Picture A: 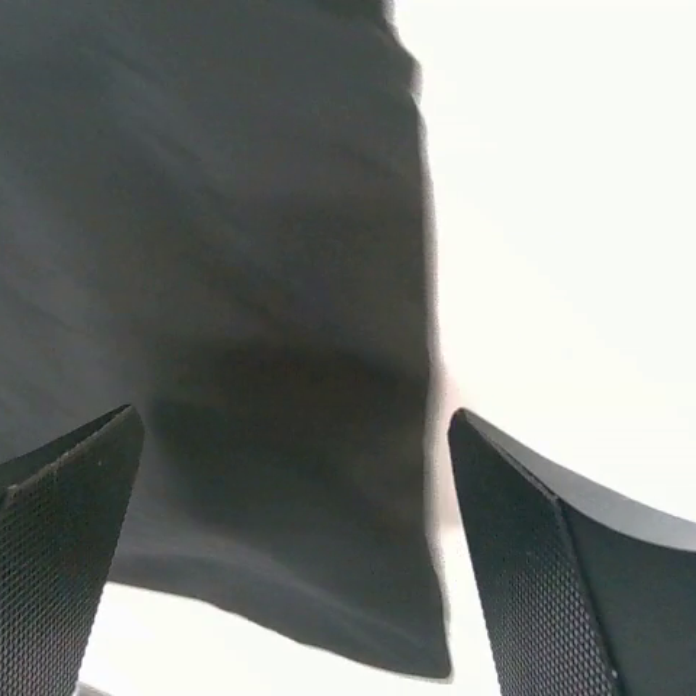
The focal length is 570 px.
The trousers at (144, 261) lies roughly 0.087 m from the fingertips.
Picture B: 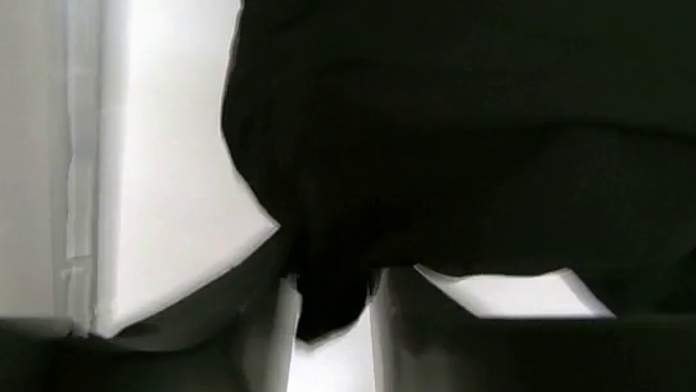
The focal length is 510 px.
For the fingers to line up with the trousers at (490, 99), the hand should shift 0.064 m right.
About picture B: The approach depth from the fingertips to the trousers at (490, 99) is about 0.081 m.
